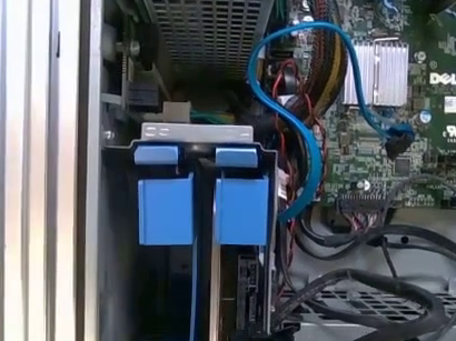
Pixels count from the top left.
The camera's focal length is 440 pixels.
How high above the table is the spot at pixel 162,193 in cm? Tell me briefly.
It's 16.5 cm up.

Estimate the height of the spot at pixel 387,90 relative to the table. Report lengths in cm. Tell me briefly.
It's 4.4 cm up.

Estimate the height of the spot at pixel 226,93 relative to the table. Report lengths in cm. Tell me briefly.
It's 4.0 cm up.

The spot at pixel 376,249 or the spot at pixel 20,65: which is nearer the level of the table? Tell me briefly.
It's the spot at pixel 20,65.

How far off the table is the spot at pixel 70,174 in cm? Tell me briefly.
It's 0.0 cm up.

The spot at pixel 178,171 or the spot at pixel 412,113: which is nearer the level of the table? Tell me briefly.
The spot at pixel 412,113 is lower.

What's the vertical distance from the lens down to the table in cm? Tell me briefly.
The camera is at 34.0 cm.

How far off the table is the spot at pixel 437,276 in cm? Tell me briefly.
It's 3.0 cm up.

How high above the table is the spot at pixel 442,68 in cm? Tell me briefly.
Its height is 4.1 cm.

